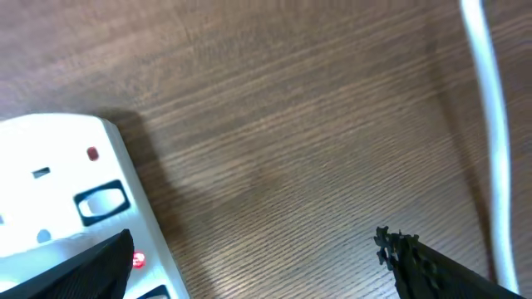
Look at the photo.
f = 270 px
Q1. Is moving up or moving down in the wrist cam view what aims the gripper at the small red light at (93, 154)?
A1. Up, in the camera frame.

Q2. Compute the lateral displacement of the small red light at (93, 154) from the center of the fingertips.
A2. I'd say 0.081 metres left.

Q3. Find the distance between the small red light at (93, 154) and the camera.
A3. 0.127 metres.

